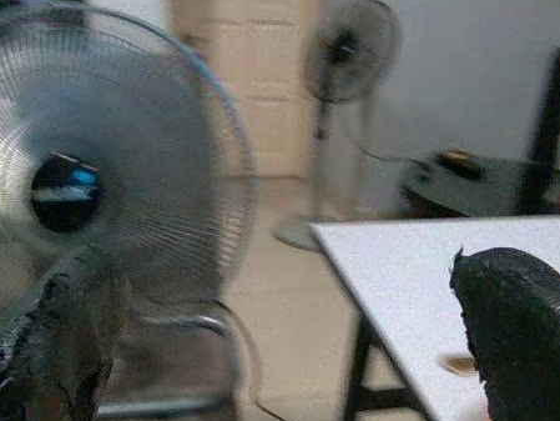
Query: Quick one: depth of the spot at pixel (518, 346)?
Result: 3.0 in
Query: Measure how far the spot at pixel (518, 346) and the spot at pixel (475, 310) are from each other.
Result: 0.5 in
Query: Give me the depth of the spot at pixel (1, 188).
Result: 21.4 in
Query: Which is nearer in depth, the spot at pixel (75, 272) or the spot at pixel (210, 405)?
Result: The spot at pixel (75, 272)
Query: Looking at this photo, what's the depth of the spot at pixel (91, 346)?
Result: 3.0 in
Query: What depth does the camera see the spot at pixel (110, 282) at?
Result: 3.2 in
